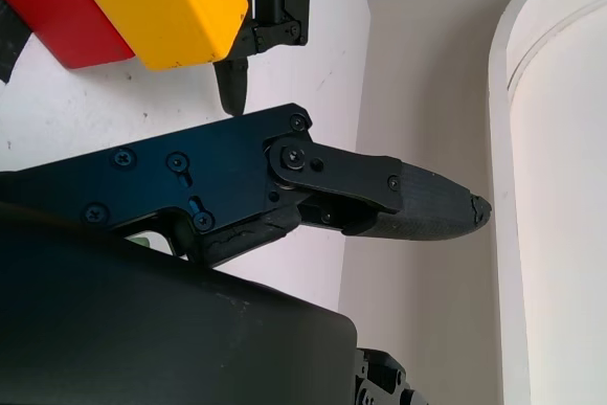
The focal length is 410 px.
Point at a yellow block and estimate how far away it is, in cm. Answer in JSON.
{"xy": [179, 15], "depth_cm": 17.8}
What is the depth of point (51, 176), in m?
0.070
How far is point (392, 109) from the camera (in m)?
0.846
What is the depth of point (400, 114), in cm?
84.1
